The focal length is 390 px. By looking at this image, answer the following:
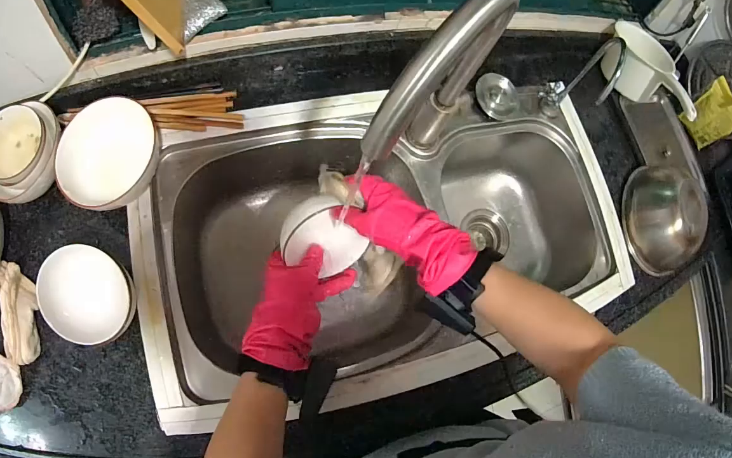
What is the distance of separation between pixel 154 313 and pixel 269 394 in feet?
0.64

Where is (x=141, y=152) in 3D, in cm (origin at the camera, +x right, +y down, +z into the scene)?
(-26.6, -8.4, 40.2)

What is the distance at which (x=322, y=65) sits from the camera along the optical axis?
1.750ft

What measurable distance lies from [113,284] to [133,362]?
0.13 meters

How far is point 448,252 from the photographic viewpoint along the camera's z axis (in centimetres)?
38.4

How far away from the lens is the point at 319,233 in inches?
20.16

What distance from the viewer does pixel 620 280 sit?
582 millimetres

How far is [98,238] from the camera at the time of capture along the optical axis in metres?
0.44

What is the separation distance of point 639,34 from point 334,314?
2.720 ft

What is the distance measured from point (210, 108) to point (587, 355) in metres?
0.55

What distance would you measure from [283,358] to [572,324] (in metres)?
0.28

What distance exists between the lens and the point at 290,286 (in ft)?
1.35

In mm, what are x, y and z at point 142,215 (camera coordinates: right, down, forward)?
(-294, -10, 457)

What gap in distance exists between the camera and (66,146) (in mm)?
388

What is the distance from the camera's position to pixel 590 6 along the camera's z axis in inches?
24.77

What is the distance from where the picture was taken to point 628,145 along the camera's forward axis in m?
0.65

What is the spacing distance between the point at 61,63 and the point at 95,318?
36.3cm

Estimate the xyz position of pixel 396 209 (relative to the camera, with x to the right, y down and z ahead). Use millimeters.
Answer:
(33, -20, 424)
